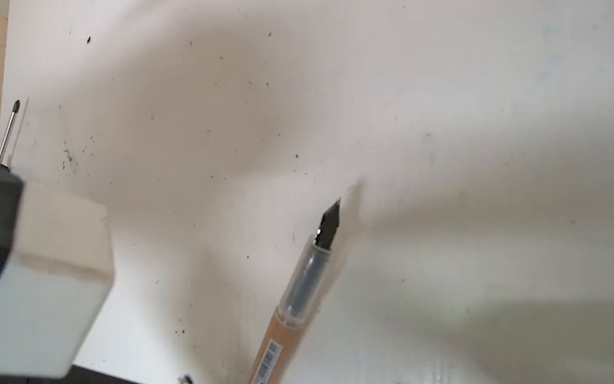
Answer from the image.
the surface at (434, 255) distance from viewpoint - 11.9 cm
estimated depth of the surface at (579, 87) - 9.7 cm
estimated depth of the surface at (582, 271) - 9.5 cm
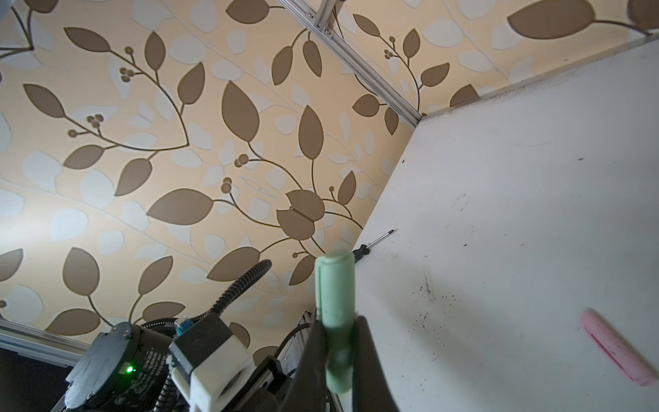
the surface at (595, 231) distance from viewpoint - 26.9 cm
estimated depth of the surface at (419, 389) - 34.6 cm
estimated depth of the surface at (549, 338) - 25.7 cm
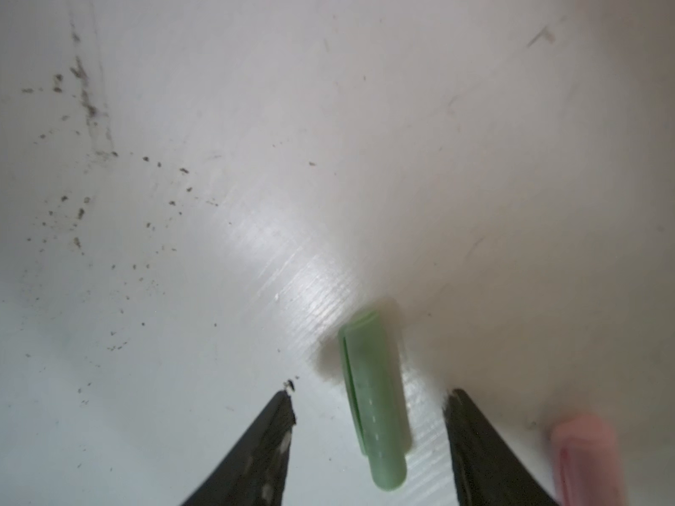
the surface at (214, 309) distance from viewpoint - 12.2 cm
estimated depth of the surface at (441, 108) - 7.8 cm
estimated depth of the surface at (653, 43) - 6.0 cm
